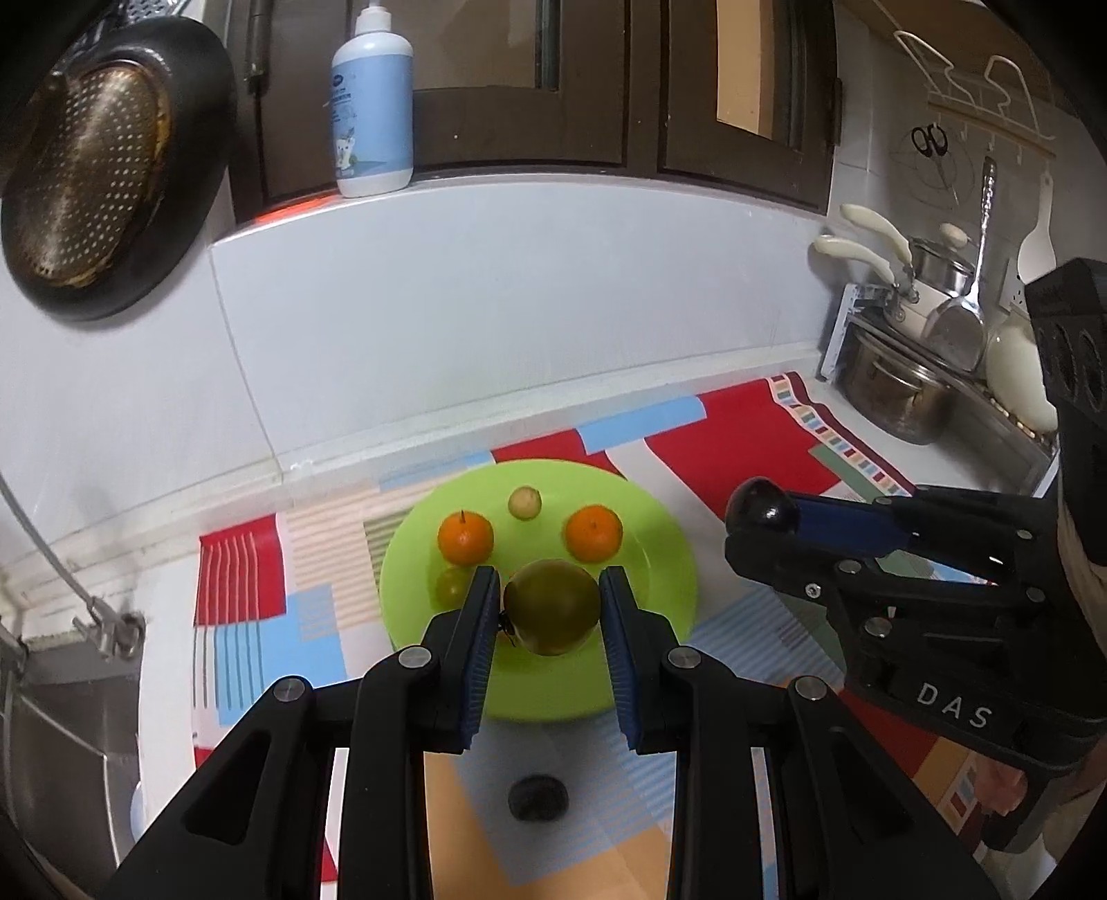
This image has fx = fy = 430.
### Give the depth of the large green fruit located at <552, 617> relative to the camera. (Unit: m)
0.106 m.

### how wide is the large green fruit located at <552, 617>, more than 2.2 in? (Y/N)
N.

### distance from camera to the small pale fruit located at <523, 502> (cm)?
32.0 cm.

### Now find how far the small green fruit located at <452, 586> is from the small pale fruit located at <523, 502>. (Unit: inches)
3.5 in.

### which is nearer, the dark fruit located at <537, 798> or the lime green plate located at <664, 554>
The dark fruit.

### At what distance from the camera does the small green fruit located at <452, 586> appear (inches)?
10.3 in.

